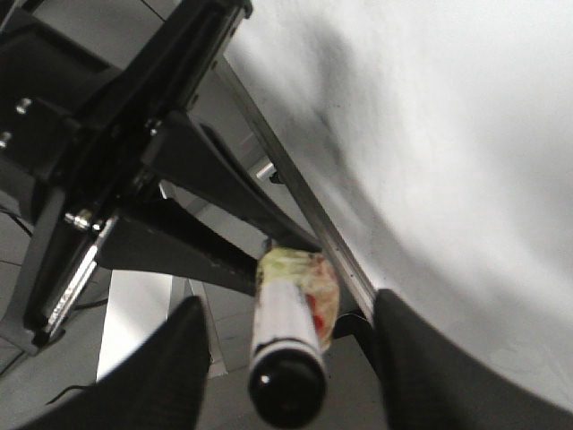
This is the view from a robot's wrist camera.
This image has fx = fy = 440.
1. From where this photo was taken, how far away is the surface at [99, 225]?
6.6 inches
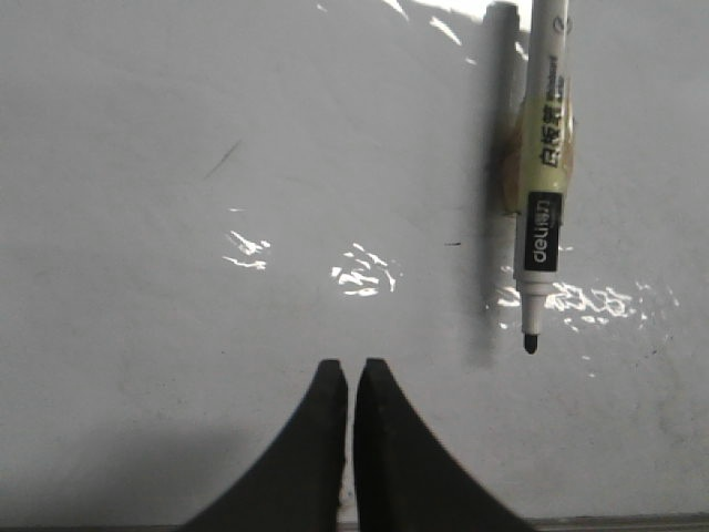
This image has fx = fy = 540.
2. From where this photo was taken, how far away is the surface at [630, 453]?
9.5 inches
